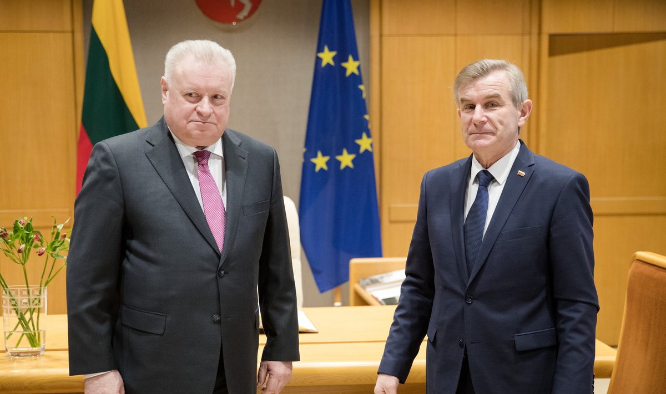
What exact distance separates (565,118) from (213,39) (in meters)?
2.96

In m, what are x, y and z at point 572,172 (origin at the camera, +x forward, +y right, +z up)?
(1.67, 0.64, 0.07)

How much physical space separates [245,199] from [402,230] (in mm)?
3343

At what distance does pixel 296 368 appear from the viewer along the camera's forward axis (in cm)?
218

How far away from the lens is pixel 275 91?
5.14 m

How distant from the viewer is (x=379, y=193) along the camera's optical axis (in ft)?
16.6

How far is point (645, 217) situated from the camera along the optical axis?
206 inches

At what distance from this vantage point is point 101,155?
171cm

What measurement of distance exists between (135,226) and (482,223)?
37.2 inches

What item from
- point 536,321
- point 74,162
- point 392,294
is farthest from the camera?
point 74,162

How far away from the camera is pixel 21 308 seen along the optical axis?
7.31 feet

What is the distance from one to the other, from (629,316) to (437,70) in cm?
306

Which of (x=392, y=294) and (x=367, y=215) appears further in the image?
(x=367, y=215)

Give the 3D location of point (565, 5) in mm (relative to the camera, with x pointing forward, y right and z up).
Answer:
(4977, 1841, 1518)

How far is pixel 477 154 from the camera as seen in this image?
1.78 metres

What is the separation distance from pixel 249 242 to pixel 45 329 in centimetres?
117

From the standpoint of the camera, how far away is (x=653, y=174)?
524 centimetres

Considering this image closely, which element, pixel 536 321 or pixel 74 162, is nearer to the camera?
pixel 536 321

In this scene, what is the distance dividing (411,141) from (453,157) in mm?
366

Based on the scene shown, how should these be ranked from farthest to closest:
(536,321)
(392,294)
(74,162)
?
(74,162) → (392,294) → (536,321)

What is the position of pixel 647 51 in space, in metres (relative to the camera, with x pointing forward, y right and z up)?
(5.13, 2.57, 1.19)

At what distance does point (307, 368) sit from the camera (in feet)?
7.18

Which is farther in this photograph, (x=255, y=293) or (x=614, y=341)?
(x=614, y=341)
